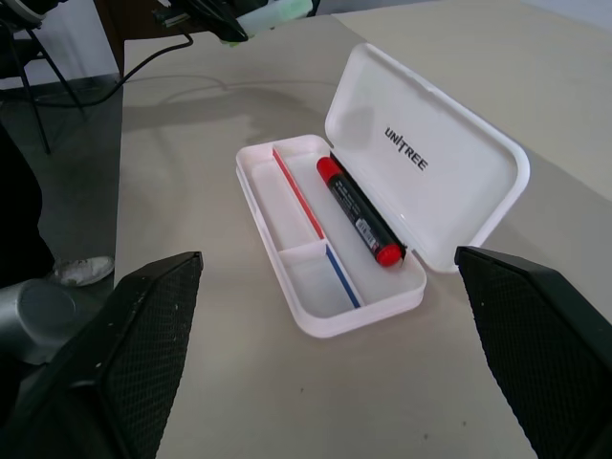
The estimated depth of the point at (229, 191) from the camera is 0.334 meters.
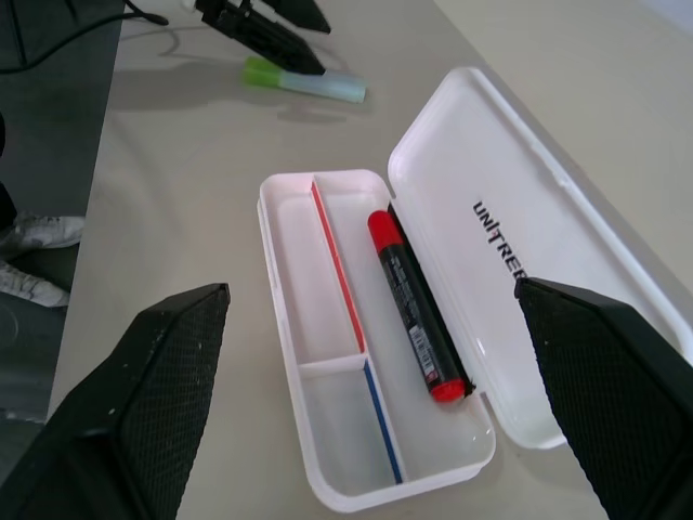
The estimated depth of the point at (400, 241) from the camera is 0.255 meters.
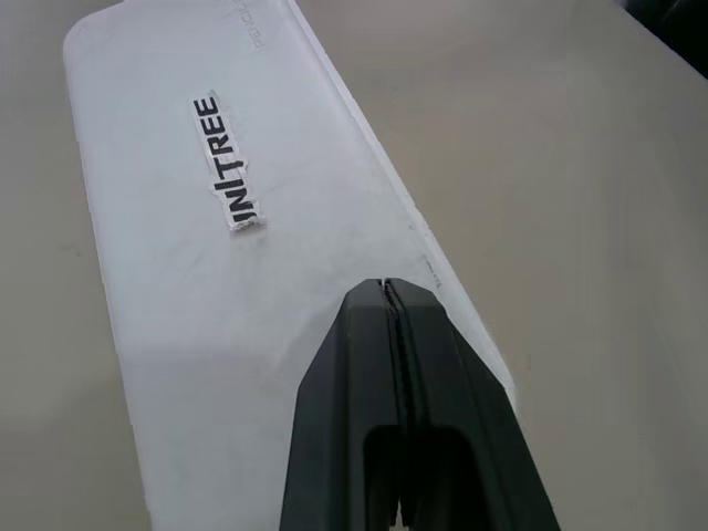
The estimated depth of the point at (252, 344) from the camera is 0.102 meters.
